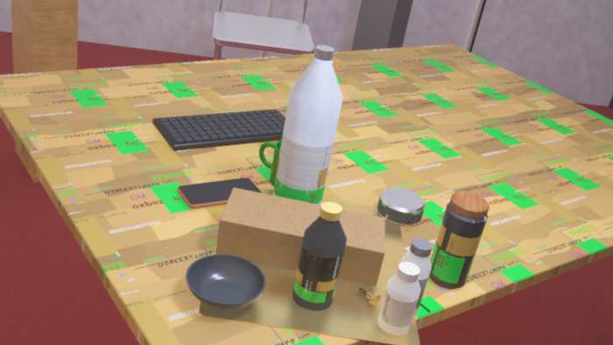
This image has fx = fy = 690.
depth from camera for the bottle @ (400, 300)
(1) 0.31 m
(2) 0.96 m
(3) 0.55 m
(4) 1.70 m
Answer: (2) 0.96 m
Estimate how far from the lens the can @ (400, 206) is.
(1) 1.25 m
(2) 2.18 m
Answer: (1) 1.25 m
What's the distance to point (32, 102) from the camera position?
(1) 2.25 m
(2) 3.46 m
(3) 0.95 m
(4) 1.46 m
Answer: (4) 1.46 m
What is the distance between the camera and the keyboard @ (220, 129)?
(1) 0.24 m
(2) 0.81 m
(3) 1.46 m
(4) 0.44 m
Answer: (3) 1.46 m
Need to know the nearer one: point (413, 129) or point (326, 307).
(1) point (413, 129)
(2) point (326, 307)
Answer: (2) point (326, 307)
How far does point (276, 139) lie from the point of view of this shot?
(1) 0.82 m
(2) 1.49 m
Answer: (2) 1.49 m
